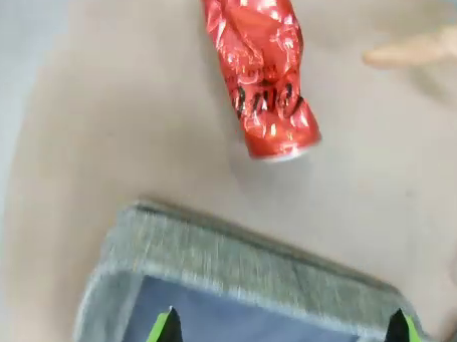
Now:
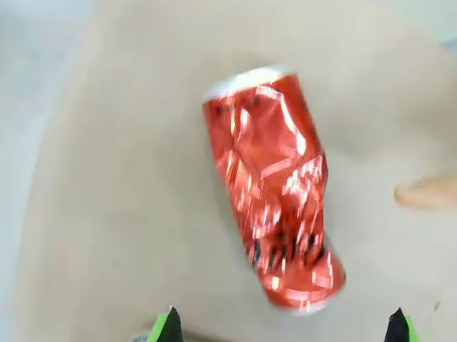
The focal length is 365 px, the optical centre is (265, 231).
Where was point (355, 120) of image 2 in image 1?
[326, 12]
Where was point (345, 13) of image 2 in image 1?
out of view
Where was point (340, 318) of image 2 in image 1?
[319, 194]
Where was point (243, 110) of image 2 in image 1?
out of view
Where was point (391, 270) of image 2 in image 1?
[364, 149]
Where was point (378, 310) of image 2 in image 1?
[354, 189]
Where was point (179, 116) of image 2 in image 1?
[176, 4]
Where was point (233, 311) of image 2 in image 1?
[217, 182]
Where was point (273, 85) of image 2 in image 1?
out of view
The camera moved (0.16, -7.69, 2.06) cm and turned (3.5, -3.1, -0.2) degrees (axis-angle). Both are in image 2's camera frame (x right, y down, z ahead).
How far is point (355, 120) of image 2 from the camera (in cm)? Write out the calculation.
Match in image 1: (326, 12)
Lens distortion: too large to triangulate
Estimated depth ~ 22.0 cm
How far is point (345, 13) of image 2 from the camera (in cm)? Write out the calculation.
Match in image 1: out of view, so can't triangulate
Estimated depth ~ 19.7 cm
